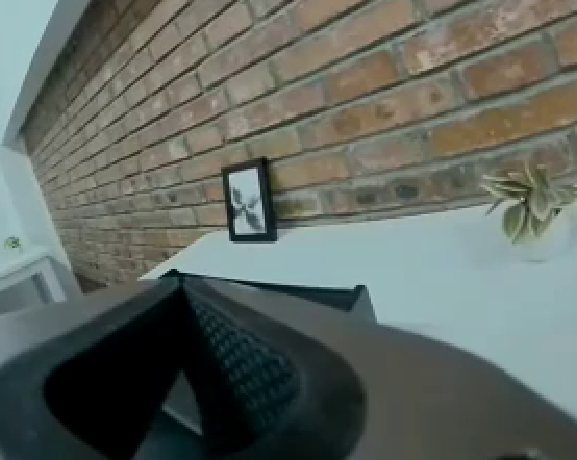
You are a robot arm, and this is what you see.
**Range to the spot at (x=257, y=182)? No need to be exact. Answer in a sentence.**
Its depth is about 576mm.

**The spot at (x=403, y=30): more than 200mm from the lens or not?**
Yes

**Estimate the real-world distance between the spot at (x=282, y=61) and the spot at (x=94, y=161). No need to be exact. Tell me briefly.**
Looks like 862mm.

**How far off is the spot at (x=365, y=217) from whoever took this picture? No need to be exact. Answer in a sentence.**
That's 530mm.

